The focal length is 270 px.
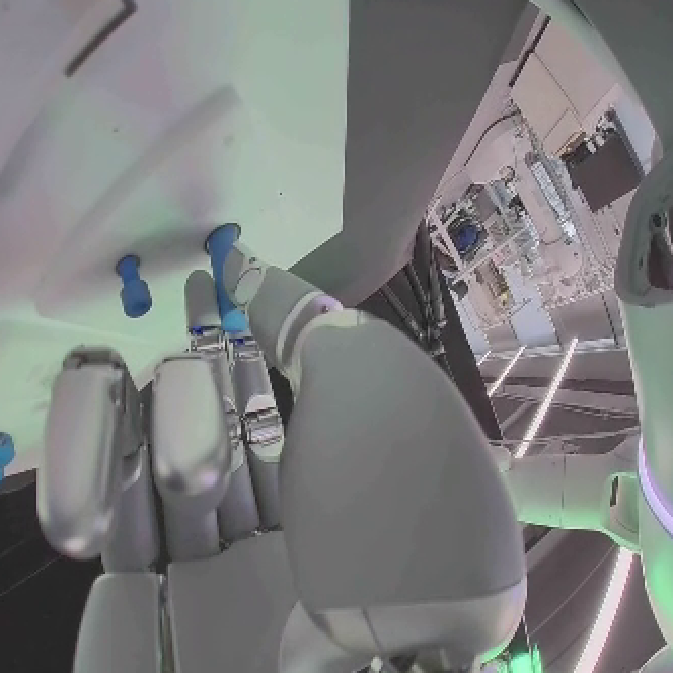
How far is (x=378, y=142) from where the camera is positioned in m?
0.16

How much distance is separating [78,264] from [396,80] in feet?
0.55

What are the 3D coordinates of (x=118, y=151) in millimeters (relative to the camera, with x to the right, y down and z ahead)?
(-70, -52, 65)

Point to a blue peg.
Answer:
[223,254]

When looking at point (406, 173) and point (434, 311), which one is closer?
point (406, 173)

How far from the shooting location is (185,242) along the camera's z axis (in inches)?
4.63

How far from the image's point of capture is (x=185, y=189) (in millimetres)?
95

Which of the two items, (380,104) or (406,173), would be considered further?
(406,173)

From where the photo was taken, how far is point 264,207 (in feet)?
0.47

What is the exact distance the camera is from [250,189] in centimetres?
12.3

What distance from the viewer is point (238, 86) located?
0.255 ft

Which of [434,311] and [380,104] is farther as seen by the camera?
[434,311]

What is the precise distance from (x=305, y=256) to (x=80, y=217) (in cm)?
18.1

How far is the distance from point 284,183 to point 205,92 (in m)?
0.07

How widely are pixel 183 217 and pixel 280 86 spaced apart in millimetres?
60

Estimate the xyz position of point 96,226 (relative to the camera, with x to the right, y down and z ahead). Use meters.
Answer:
(-0.089, -0.036, 0.075)

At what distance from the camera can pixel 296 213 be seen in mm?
170

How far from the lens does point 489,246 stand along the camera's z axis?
9.289 feet
